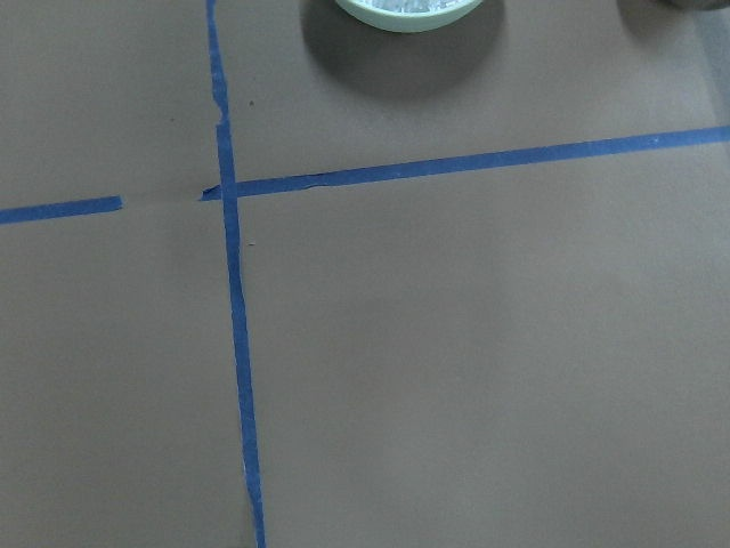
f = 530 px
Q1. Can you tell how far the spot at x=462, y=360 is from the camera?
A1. 339 millimetres

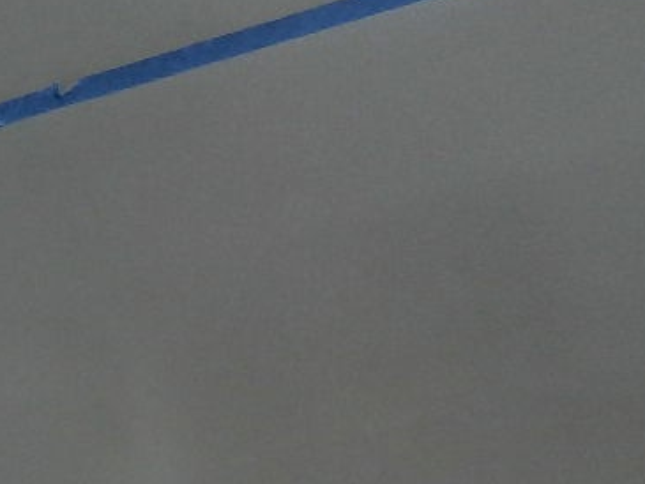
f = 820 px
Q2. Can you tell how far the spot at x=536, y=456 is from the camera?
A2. 302 millimetres

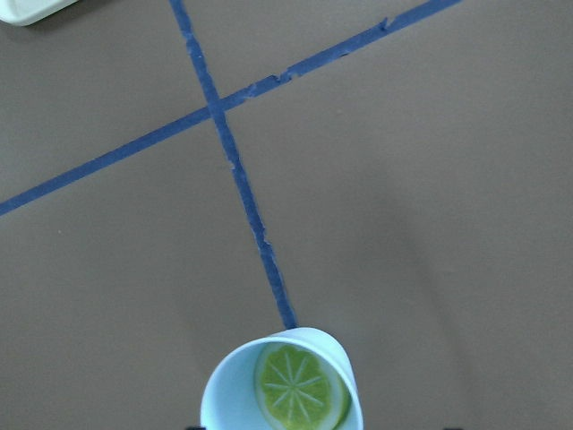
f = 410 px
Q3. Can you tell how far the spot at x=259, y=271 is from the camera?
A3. 287 millimetres

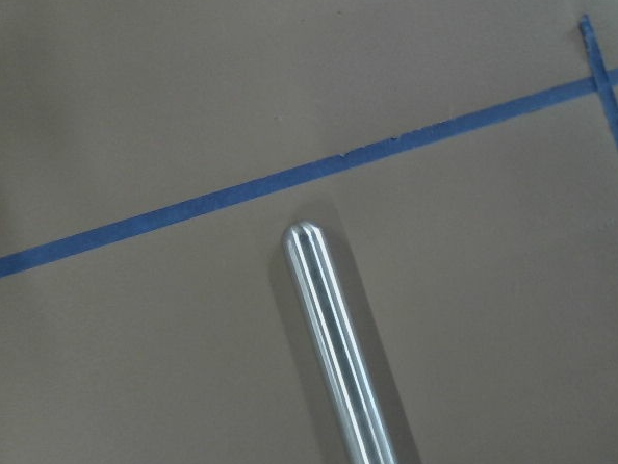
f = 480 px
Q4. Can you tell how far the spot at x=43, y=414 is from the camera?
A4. 247 millimetres

